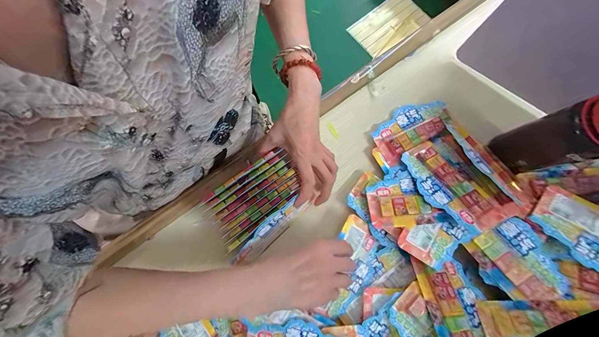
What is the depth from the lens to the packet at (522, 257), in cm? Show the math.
Edge pixels: (499, 224), (570, 298)
Physical span across the view: about 13.4 cm
Span in pixels = sqrt((570 - 499)^2 + (298 - 224)^2) = 103 px
Focal length: about 250 px
Depth = focal length * physical span / span in pixels = 250 * 13.4 / 103 = 32.5 cm
